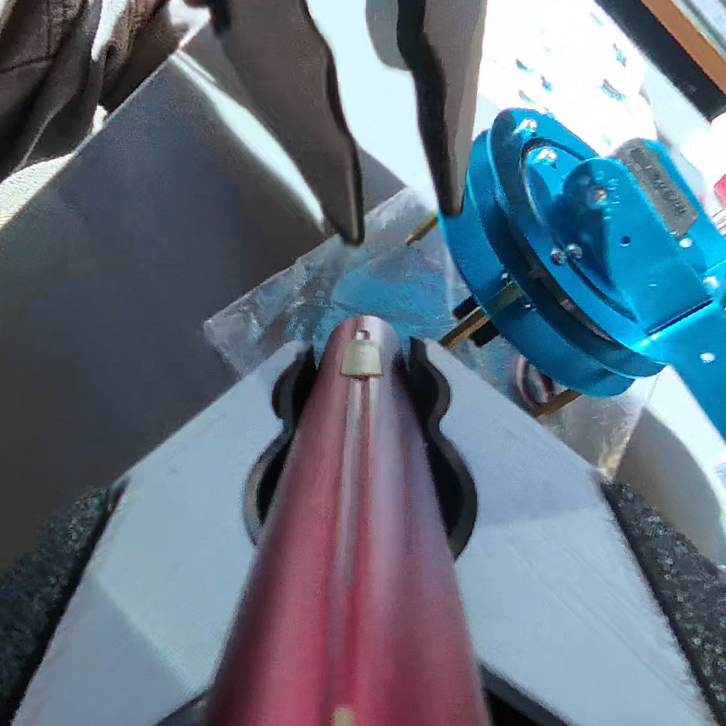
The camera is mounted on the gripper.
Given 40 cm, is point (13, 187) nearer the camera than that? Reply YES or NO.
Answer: NO
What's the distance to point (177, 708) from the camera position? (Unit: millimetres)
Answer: 63 mm
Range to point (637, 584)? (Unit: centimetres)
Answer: 7.7 cm
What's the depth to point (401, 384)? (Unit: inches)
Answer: 4.6 in
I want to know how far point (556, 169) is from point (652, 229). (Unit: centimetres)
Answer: 5.6 cm
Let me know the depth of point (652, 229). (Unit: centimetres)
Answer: 23.6 cm
